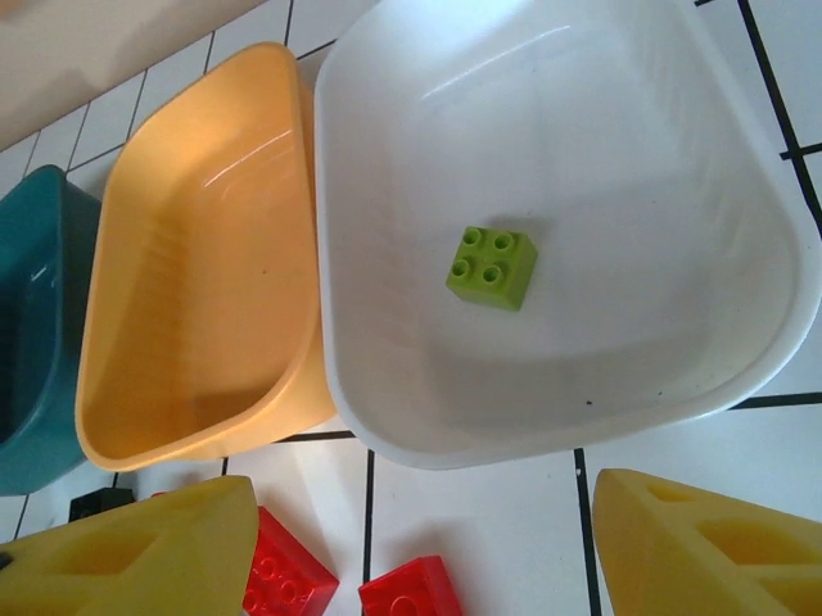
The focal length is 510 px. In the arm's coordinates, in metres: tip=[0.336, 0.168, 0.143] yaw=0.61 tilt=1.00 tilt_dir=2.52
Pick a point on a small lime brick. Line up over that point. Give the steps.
Small lime brick: at (492, 268)
Going straight down, the gripper lands at: (576, 529)
Gap right in the picture ≈ -0.015 m
Gap up in the picture ≈ 0.107 m
Picture right, in the arm's axes = (cos(yaw), sin(yaw)) = (cos(0.61), sin(0.61)) = (0.820, 0.573)
Picture up, in the arm's axes = (-sin(yaw), cos(yaw)) = (-0.573, 0.820)
Move = gap right × picture right + gap up × picture up = -0.015 × (0.820, 0.573) + 0.107 × (-0.573, 0.820) = (-0.074, 0.079) m
New position = tip + move = (0.336, 0.168) + (-0.074, 0.079) = (0.262, 0.247) m
Length of the move = √((-0.074)² + 0.079²) = 0.108 m
Lined up to begin with (within 0.02 m)? 0.108 ≥ 0.02, so no
